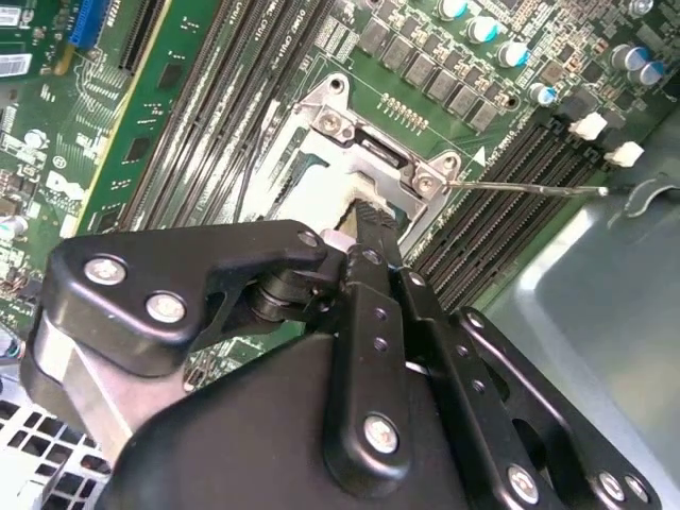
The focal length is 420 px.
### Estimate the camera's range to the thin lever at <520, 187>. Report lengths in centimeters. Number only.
17.7

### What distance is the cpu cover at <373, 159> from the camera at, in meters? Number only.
0.170

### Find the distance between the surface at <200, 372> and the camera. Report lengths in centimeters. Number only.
21.9

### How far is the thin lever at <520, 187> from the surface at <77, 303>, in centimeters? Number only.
16.6

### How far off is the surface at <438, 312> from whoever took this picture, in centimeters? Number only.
11.5

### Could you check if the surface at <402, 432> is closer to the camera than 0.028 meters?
nope

